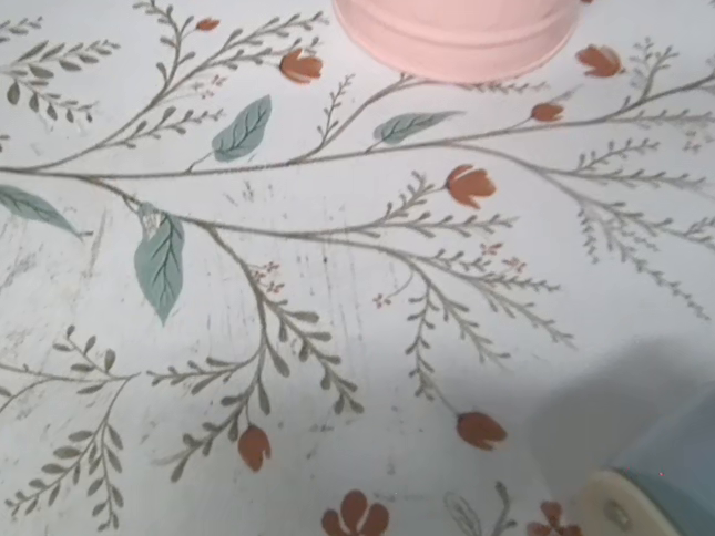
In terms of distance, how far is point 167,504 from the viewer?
0.18 meters

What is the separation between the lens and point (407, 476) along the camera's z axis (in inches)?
7.55

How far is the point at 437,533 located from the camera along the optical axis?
18.6 centimetres

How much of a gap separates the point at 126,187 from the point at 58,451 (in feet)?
0.26

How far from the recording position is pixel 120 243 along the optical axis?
22.0cm

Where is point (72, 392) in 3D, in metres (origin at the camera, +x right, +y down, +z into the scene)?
(-0.077, 0.030, 0.196)

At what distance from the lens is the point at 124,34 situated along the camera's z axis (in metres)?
0.27

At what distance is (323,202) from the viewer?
0.765ft

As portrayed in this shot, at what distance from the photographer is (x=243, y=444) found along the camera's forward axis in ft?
0.63

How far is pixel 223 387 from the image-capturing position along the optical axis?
200 mm

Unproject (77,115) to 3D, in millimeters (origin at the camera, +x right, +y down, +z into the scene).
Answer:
(-99, -50, 247)

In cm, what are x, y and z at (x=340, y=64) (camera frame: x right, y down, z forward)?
(-0.8, -7.0, 26.7)

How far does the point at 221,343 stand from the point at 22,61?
136 millimetres

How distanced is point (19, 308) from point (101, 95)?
0.08 m

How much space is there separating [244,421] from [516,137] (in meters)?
0.13

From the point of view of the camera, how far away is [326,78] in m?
0.26

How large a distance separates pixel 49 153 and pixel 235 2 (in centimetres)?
9.4

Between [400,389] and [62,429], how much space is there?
0.09 metres
